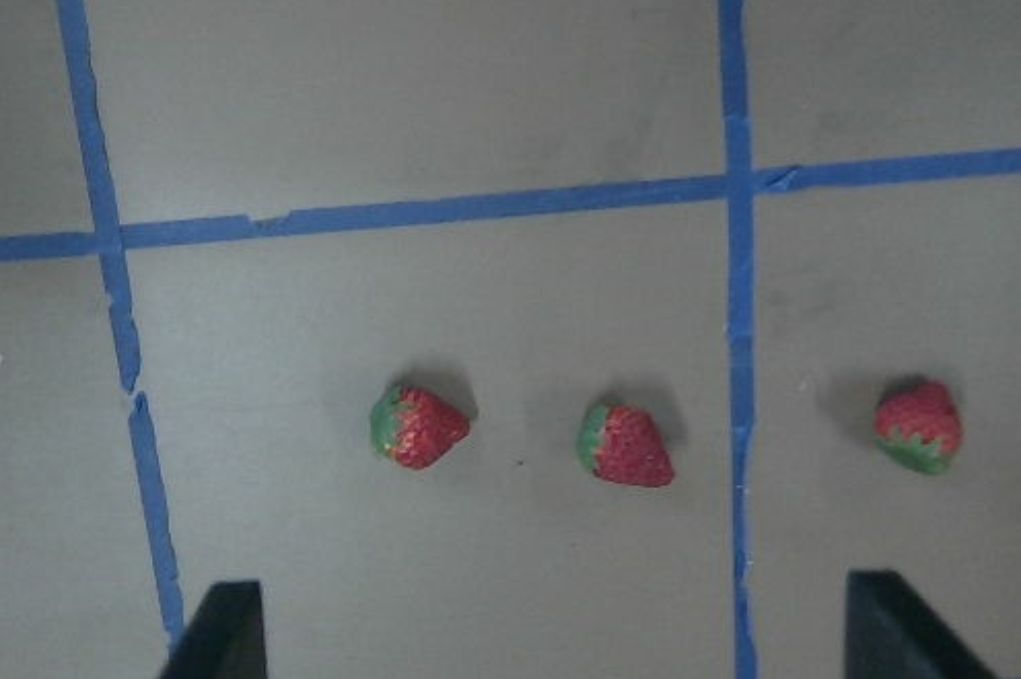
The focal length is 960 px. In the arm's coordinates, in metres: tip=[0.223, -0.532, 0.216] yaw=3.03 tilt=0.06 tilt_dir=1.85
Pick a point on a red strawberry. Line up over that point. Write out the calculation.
Red strawberry: pixel (919, 429)
Spot straight below the gripper: (498, 312)
Error right in the picture ≈ 0.159 m
Error up in the picture ≈ -0.046 m
Picture right, in the arm's axes = (cos(yaw), sin(yaw)) = (cos(3.03), sin(3.03)) = (-0.994, 0.111)
Picture up, in the arm's axes = (-sin(yaw), cos(yaw)) = (-0.111, -0.994)
Move = error right * picture right + error up * picture up = 0.159 * (-0.994, 0.111) + (-0.046) * (-0.111, -0.994) = (-0.153, 0.063) m
Target = tip + move = (0.223, -0.532) + (-0.153, 0.063) = (0.070, -0.469) m
Length of the move = sqrt((-0.153)^2 + 0.063^2) = 0.165 m
Lined up to begin with (within 0.02 m)? 0.165 >= 0.02, so no
